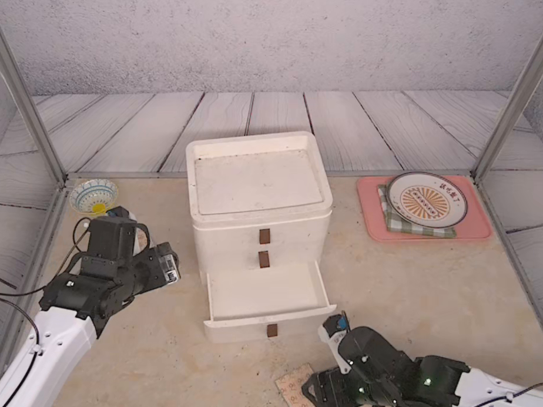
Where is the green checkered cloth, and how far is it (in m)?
(394, 221), 1.105 m
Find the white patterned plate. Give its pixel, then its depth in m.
(423, 199), 1.160 m
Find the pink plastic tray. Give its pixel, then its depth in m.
(372, 217), 1.132 m
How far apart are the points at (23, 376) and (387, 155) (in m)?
1.05
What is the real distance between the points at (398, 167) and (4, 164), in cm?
102.2
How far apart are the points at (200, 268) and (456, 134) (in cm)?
76.9
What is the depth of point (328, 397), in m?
0.72
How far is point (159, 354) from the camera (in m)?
0.91
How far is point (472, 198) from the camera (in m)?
1.17
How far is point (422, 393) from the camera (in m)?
0.58
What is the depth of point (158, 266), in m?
0.71
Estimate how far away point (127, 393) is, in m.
0.86
